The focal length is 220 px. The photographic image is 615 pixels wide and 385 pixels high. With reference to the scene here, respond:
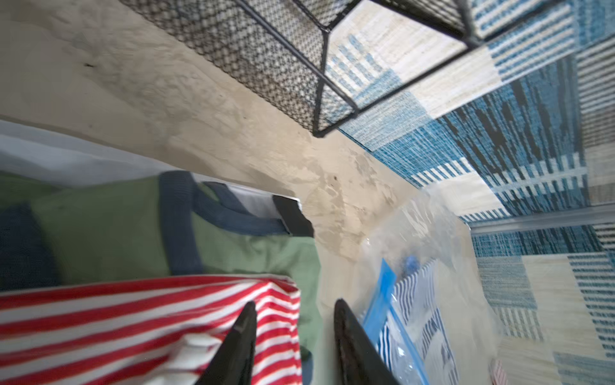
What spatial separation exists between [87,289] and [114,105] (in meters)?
0.126

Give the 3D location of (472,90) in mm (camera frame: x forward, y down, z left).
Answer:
(285, -120, -234)

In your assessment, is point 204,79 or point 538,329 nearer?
point 204,79

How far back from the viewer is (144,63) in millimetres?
179

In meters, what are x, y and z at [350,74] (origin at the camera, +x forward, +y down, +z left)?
(0.275, -0.135, -0.068)

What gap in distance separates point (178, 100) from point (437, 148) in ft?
1.380

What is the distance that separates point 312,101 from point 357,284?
0.230 meters

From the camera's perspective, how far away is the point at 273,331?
14.4 cm

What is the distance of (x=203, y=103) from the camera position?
0.205 meters

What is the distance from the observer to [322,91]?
0.139m

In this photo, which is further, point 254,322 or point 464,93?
point 464,93

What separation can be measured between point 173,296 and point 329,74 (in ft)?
0.888

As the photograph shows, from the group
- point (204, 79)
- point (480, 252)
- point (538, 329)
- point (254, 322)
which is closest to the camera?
point (254, 322)

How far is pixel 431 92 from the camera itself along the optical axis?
0.293 m

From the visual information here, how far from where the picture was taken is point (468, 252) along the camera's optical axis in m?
0.627

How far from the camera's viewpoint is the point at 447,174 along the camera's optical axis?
1.551 feet

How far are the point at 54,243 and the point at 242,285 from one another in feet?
0.291

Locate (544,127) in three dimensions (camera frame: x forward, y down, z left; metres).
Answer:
(0.335, -0.087, -0.387)

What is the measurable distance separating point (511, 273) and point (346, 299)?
696mm

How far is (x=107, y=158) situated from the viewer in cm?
14.6

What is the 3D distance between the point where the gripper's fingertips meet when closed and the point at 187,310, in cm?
6.1

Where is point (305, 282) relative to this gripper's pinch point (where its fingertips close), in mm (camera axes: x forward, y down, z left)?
(79, 22, -6)

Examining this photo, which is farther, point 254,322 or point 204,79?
point 204,79

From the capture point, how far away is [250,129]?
9.15 inches

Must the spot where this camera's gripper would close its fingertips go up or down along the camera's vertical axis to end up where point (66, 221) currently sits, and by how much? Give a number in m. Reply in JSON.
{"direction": "up", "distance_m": 0.036}

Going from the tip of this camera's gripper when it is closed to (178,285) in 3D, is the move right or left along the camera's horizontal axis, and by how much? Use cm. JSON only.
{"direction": "left", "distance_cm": 6.2}

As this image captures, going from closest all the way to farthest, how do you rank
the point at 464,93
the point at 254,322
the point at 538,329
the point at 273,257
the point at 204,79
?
the point at 254,322 → the point at 273,257 → the point at 204,79 → the point at 464,93 → the point at 538,329
